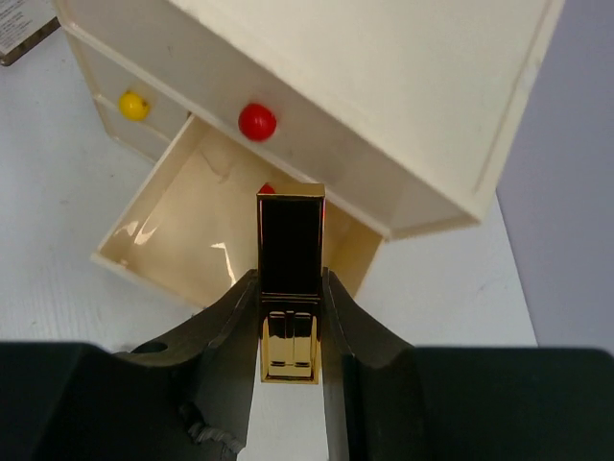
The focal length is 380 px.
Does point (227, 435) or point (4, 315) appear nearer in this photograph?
point (227, 435)

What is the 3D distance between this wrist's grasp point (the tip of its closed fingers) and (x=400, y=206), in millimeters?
87

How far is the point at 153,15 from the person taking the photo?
0.154 m

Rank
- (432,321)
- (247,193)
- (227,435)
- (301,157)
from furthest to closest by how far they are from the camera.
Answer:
(432,321)
(247,193)
(301,157)
(227,435)

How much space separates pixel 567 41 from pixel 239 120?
0.400m

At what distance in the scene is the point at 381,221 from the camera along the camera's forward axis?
9.30 inches

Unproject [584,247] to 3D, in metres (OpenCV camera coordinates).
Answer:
(0.312, 0.012, 0.417)

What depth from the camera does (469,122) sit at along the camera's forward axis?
0.599 ft

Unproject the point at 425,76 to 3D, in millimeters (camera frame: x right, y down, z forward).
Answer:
(56, -76, 177)

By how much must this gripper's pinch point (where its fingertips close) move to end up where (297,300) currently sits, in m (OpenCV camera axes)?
(0.003, 0.006, -0.015)

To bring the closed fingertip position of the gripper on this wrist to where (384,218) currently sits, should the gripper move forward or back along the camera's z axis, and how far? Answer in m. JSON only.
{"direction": "forward", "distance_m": 0.081}

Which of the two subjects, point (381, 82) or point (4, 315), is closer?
point (381, 82)

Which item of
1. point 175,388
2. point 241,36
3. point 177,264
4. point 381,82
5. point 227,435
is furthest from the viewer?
point 177,264

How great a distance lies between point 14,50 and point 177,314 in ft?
0.876

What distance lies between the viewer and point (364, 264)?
25.9 centimetres

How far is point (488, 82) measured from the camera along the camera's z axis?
191mm

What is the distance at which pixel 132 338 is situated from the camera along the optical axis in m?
0.332

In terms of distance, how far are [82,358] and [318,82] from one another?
0.479ft

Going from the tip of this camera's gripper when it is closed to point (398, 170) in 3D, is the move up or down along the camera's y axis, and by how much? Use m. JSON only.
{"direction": "up", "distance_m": 0.047}

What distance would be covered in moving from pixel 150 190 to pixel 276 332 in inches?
5.41

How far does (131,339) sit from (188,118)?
21.4 cm

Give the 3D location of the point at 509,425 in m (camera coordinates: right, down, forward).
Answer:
(0.016, 0.015, 0.030)

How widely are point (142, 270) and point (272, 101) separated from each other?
0.552 feet

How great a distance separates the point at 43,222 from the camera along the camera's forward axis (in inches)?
12.58

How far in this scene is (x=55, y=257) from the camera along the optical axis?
31.9 cm

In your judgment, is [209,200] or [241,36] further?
[209,200]

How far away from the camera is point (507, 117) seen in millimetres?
191
